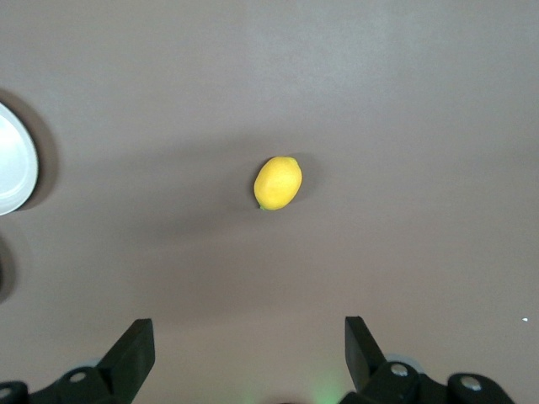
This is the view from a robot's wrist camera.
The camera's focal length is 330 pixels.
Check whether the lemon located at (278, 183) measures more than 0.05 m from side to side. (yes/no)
yes
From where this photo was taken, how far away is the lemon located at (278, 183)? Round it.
47 cm
